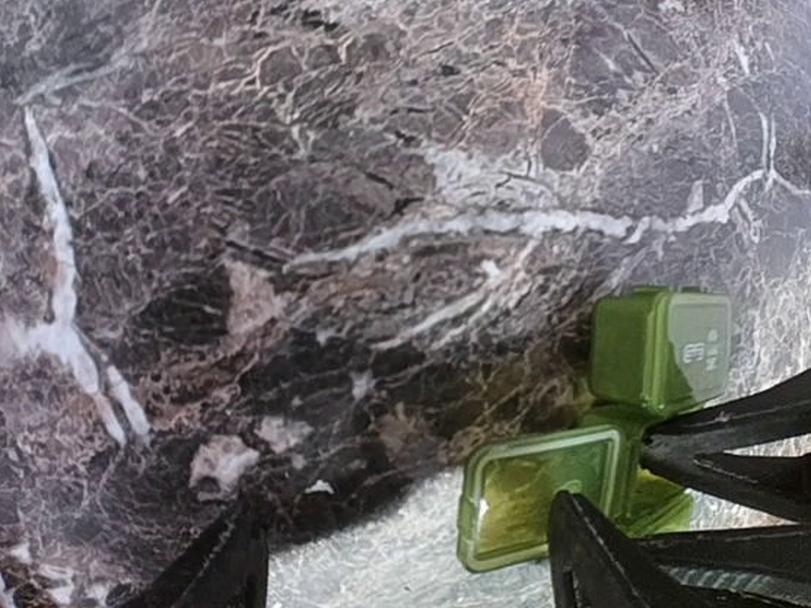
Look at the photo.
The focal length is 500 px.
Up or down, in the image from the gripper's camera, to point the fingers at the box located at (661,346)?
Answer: up
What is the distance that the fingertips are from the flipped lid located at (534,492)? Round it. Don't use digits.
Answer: three centimetres
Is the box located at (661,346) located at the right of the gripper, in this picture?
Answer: yes
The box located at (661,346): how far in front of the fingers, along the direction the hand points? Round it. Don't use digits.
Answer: two centimetres
